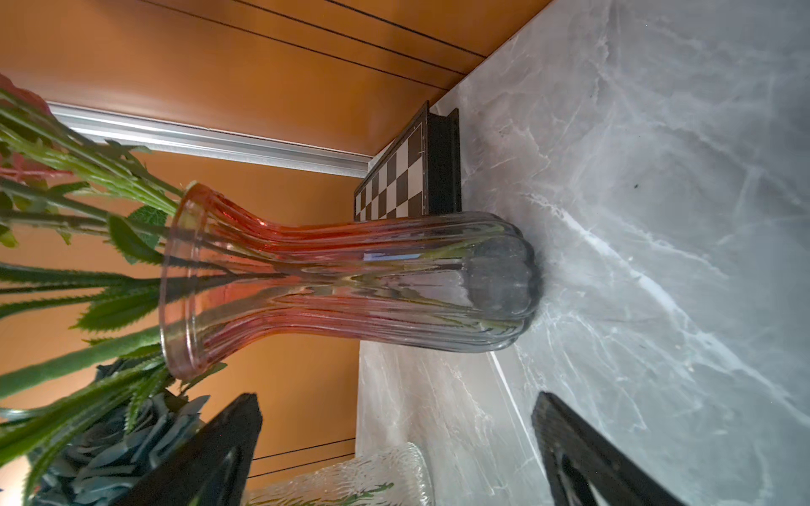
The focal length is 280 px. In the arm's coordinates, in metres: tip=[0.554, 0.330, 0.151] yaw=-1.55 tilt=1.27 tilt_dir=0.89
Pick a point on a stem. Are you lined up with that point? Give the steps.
Stem: at (105, 352)
Going straight down, the gripper lands at: (640, 376)
Offset right in the image: about -0.068 m
Offset up in the image: about 0.012 m
Image right, in the arm's axes = (cos(yaw), sin(yaw)) = (cos(-1.55), sin(-1.55)) = (0.021, -1.000)
Image up, in the arm's axes = (-sin(yaw), cos(yaw)) = (1.000, 0.021)
Move = offset right * image right + offset up * image up = -0.068 * (0.021, -1.000) + 0.012 * (1.000, 0.021) = (0.011, 0.068) m
New position = tip + move = (0.554, 0.330) + (0.011, 0.068) = (0.565, 0.398) m
Length of the move = sqrt(0.011^2 + 0.068^2) = 0.069 m
Lined up (within 0.02 m)? 0.069 >= 0.02, so no
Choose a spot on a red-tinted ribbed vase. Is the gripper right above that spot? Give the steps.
Red-tinted ribbed vase: at (431, 281)
Going straight down, the gripper lands at: (640, 376)
Offset right in the image: about -0.066 m
Offset up in the image: about 0.046 m
Image right, in the arm's axes = (cos(yaw), sin(yaw)) = (cos(-1.55), sin(-1.55)) = (0.021, -1.000)
Image up, in the arm's axes = (-sin(yaw), cos(yaw)) = (1.000, 0.021)
Move = offset right * image right + offset up * image up = -0.066 * (0.021, -1.000) + 0.046 * (1.000, 0.021) = (0.045, 0.067) m
New position = tip + move = (0.554, 0.330) + (0.045, 0.067) = (0.599, 0.397) m
Length of the move = sqrt(0.045^2 + 0.067^2) = 0.081 m
Lined up (within 0.02 m)? 0.081 >= 0.02, so no
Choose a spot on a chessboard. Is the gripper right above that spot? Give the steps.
Chessboard: at (411, 185)
Going straight down, the gripper lands at: (640, 376)
Offset right in the image: about -0.180 m
Offset up in the image: about 0.159 m
Image right, in the arm's axes = (cos(yaw), sin(yaw)) = (cos(-1.55), sin(-1.55)) = (0.021, -1.000)
Image up, in the arm's axes = (-sin(yaw), cos(yaw)) = (1.000, 0.021)
Move = offset right * image right + offset up * image up = -0.180 * (0.021, -1.000) + 0.159 * (1.000, 0.021) = (0.155, 0.183) m
New position = tip + move = (0.554, 0.330) + (0.155, 0.183) = (0.709, 0.513) m
Length of the move = sqrt(0.155^2 + 0.183^2) = 0.240 m
Lined up (within 0.02 m)? 0.240 >= 0.02, so no
